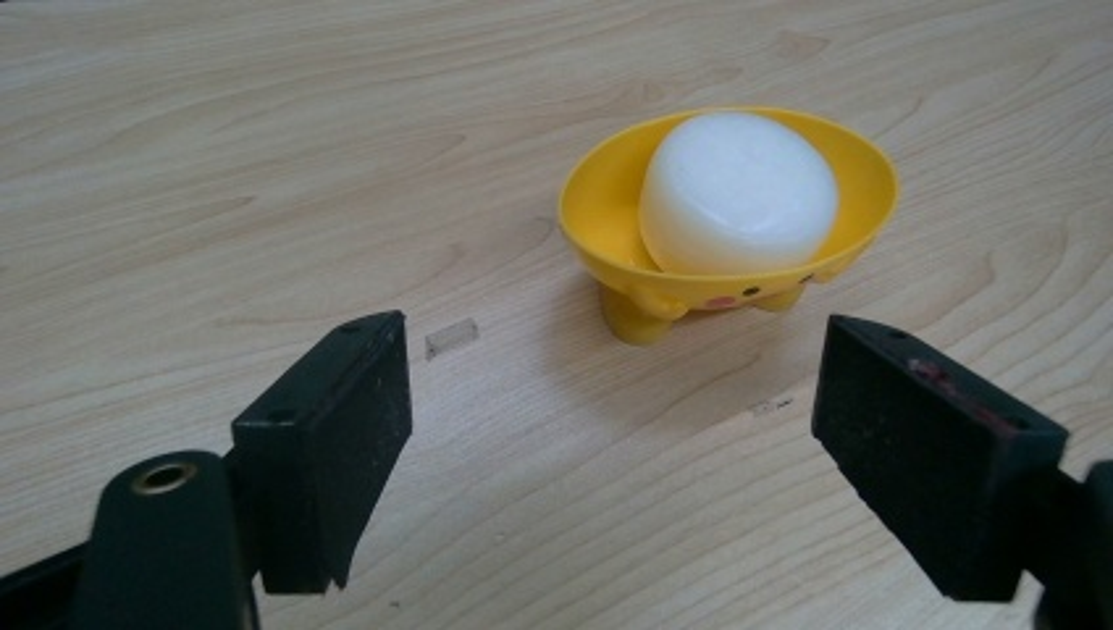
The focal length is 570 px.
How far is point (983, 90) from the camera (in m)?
0.33
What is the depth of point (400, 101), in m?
0.28
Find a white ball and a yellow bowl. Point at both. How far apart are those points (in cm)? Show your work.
White ball: pixel (738, 190), depth ≈ 18.4 cm
Yellow bowl: pixel (647, 295), depth ≈ 18.6 cm
Difference in the image plane ≈ 4.5 cm
Depth difference = 18.6 − 18.4 = 0.2 cm
Straight-line distance = √(difference in the image plane² + depth difference²) = √(4.5² + 0.2²) = 4.5 cm
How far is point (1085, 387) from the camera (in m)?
0.23
